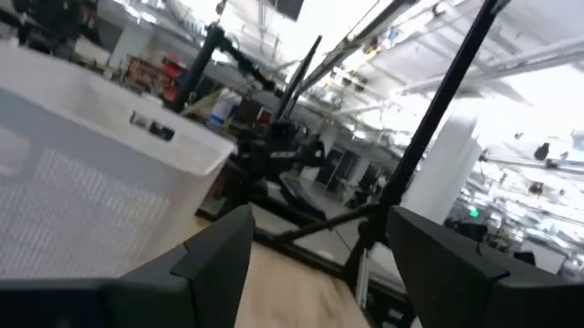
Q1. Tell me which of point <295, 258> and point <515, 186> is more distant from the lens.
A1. point <515, 186>

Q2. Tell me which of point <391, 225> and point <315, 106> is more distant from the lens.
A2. point <315, 106>

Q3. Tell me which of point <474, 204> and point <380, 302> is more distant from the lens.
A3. point <474, 204>

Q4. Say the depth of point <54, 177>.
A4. 19.2 centimetres

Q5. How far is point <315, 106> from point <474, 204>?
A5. 293.5 centimetres

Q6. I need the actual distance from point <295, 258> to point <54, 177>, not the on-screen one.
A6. 63.3 centimetres

